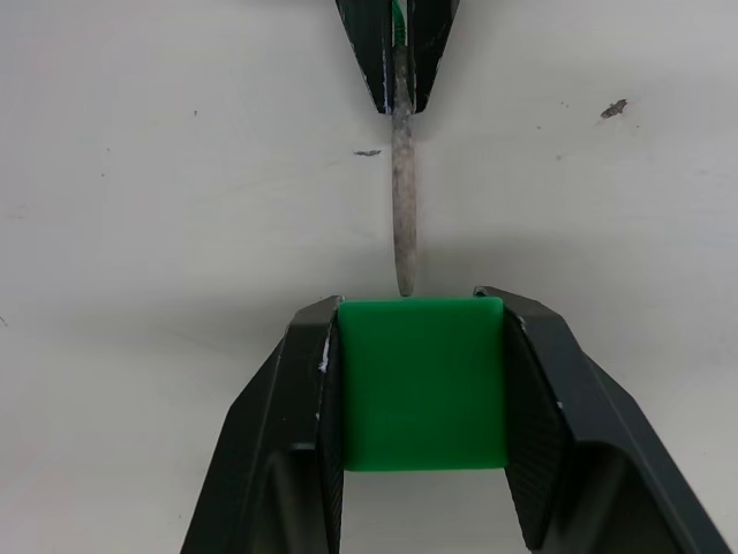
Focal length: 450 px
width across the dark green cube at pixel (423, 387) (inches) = 1
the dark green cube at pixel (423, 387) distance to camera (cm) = 8
